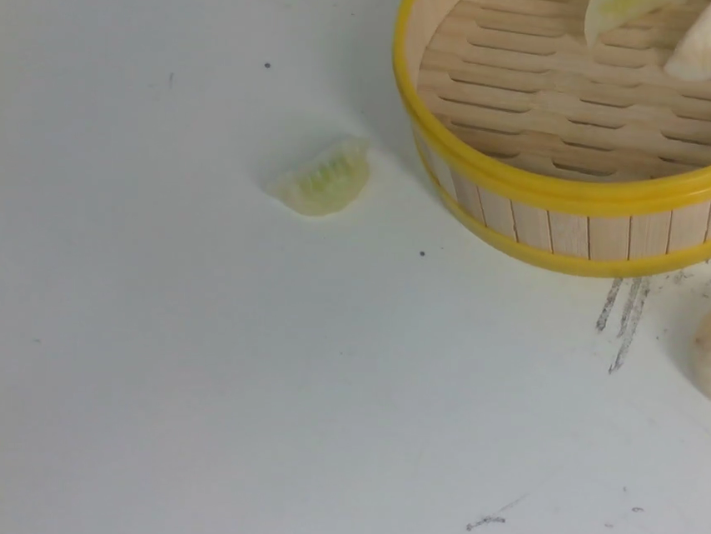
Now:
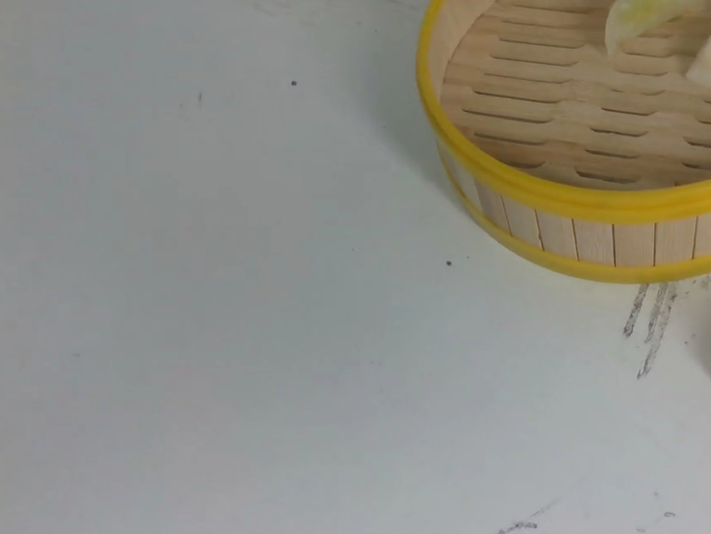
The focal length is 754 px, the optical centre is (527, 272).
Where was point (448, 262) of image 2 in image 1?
[421, 253]
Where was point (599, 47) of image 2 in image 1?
[579, 38]
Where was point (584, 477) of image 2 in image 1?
[554, 470]
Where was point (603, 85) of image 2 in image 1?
[581, 76]
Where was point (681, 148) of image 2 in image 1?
[657, 142]
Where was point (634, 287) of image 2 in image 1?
[608, 281]
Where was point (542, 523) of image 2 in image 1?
[510, 516]
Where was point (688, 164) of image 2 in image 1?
[664, 158]
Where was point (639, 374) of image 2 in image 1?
[611, 368]
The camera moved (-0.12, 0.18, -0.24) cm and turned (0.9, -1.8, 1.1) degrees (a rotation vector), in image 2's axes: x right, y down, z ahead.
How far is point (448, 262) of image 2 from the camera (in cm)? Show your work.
Match in image 1: (421, 253)
Lens distortion: small
With the camera's turn undone = (421, 253) rotated by (-0.9, 1.8, -1.1) degrees = (445, 267)
Disparity in y = 267 - 262 = 5 px, too small to triangulate
Depth ≈ 39.7 cm
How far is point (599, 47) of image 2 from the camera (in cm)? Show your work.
Match in image 1: (579, 38)
Lens distortion: small
With the camera's turn undone = (579, 38) rotated by (-0.9, 1.8, -1.1) degrees = (598, 49)
Disparity in y = 49 - 47 = 2 px, too small to triangulate
Depth ≈ 41.8 cm
